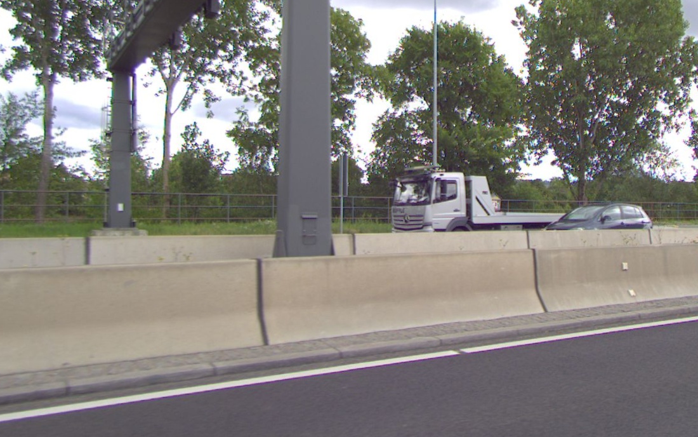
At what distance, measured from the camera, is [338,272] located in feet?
21.0

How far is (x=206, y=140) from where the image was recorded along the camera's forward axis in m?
30.9

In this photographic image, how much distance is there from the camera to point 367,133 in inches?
1560

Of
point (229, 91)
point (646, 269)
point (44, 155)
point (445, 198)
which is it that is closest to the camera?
point (646, 269)

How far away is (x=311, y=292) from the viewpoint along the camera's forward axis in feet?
20.3

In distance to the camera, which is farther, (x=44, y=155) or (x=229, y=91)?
(x=229, y=91)

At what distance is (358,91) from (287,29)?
79.0 feet

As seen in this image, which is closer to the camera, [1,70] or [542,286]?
[542,286]

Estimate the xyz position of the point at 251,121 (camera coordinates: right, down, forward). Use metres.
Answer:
(-5.53, -5.39, 36.26)

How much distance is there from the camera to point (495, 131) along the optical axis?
33111 millimetres

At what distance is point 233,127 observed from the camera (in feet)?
104

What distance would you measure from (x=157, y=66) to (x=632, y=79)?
29433 millimetres

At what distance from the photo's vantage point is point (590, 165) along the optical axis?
42.3 metres

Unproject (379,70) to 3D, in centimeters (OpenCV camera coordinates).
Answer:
(155, -707, 3073)

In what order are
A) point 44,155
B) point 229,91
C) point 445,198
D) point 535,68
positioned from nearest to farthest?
point 445,198, point 44,155, point 229,91, point 535,68

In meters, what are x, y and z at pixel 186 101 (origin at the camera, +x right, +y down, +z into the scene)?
(-7.27, -5.05, 28.68)

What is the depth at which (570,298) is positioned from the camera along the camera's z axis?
25.3ft

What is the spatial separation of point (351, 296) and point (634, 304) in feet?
12.3

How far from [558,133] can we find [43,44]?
3215 cm

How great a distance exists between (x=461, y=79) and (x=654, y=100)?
1830cm

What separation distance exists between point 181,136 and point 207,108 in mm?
1853

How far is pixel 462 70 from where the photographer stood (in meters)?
33.3
